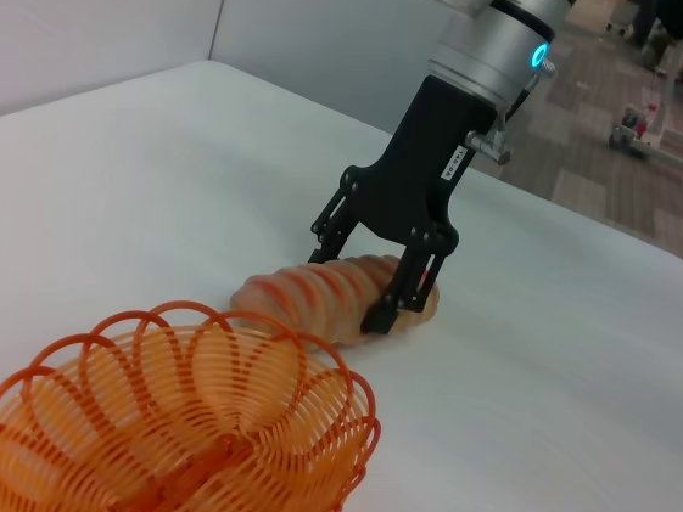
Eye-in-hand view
Query: i need the depth for the spot at pixel (521, 409)
Result: 452 millimetres
Query: distance camera the spot at pixel (332, 28)
Result: 825 millimetres
Query: depth from camera for the spot at pixel (275, 11)
Result: 824 millimetres
Query: Please identify which of the spot at pixel (128, 172) and the spot at pixel (359, 206) is nearest the camera.
Result: the spot at pixel (359, 206)
Query: Guess how far the spot at pixel (644, 89) is from the lens.
Result: 4939 millimetres
Query: Where along the depth axis is the spot at pixel (654, 35), counting from the camera?
Result: 5273 millimetres
Query: I need the actual distance from the spot at pixel (521, 409) to the spot at pixel (275, 11), not the on-screen one.
Result: 551 millimetres
